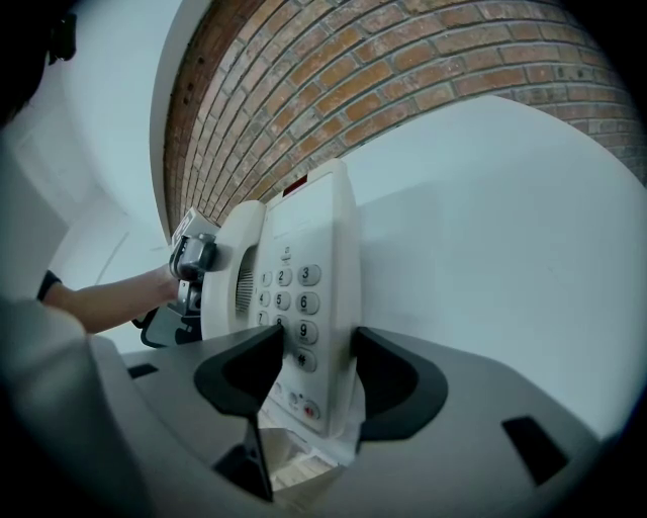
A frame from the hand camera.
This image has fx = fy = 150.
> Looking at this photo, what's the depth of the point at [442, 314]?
approximately 0.116 metres
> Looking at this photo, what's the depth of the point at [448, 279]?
approximately 0.125 metres
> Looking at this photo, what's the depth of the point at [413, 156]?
approximately 0.229 metres
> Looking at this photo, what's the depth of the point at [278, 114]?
approximately 0.379 metres
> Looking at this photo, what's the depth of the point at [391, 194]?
approximately 0.226 metres
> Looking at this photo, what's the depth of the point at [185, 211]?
approximately 1.057 metres
